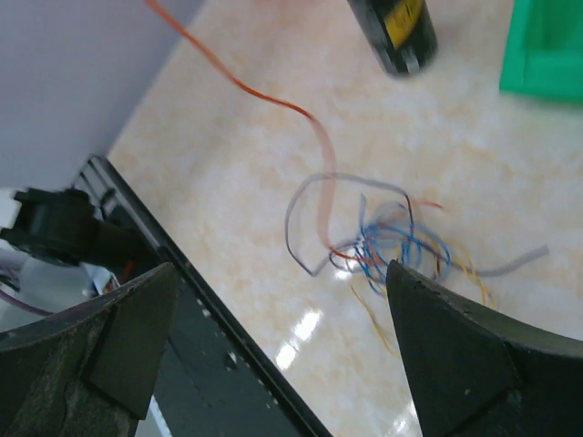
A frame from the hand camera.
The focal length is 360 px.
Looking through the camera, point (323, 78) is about 423 mm away.
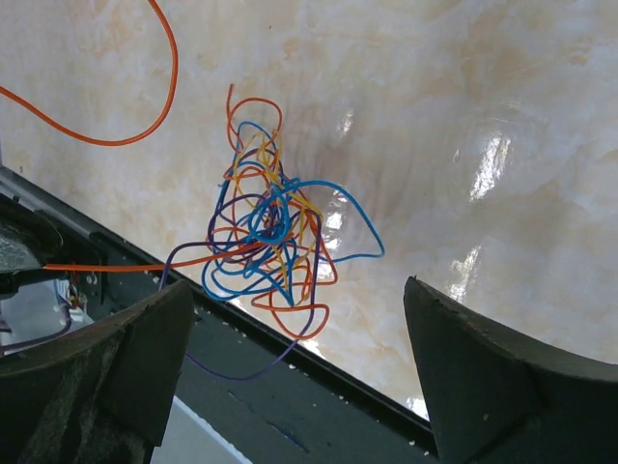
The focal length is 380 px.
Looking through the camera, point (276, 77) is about 265 mm away.
